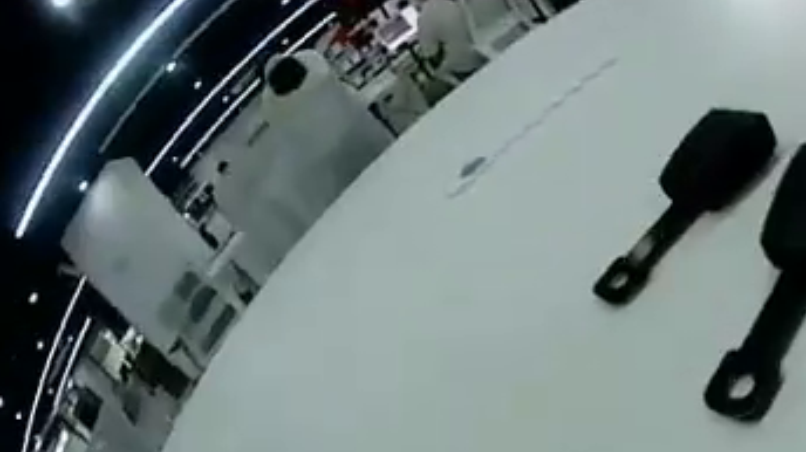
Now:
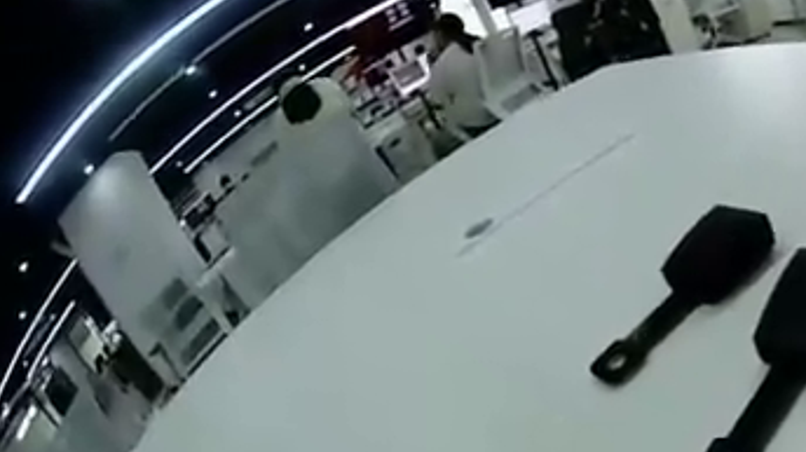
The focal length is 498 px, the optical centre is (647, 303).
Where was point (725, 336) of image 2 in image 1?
[730, 242]
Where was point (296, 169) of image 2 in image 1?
[289, 142]
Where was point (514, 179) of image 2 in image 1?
[506, 113]
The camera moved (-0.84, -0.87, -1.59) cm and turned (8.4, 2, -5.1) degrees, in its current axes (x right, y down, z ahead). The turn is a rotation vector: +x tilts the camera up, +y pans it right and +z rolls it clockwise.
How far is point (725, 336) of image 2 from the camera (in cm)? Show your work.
Match in image 1: (730, 242)
Lens distortion: small
With the camera's turn undone = (730, 242) rotated by (-8.4, -2, 5.1) degrees = (714, 322)
Parallax in y = 322 - 336 = -14 px
Pixels from centre = 322 - 303 = 19 px
Depth = (focal length · move down - pixels from centre · move ahead) / parallax = (498 · (-0.87) - 19 · (-1.59)) / (-14) = (-433.26 - (-30.21)) / (-14) = -403.05 / (-14) = 28.8 cm
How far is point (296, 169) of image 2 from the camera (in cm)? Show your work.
Match in image 1: (289, 142)
Lens distortion: too large to triangulate
Estimated depth ≈ 101.0 cm
